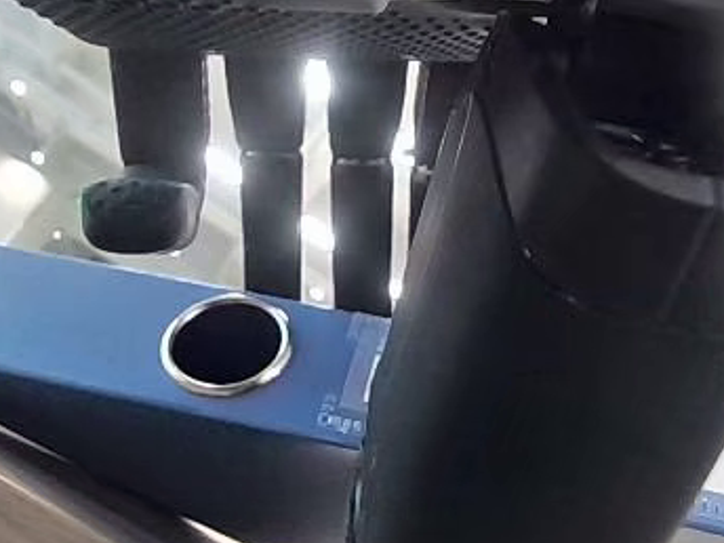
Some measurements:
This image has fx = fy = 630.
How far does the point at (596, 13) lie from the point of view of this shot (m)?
0.048
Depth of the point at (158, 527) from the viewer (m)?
0.115
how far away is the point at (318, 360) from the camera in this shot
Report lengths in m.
0.113
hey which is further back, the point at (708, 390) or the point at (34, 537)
point at (34, 537)
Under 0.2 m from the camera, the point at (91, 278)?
yep
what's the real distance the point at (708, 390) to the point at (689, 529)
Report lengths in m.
0.067
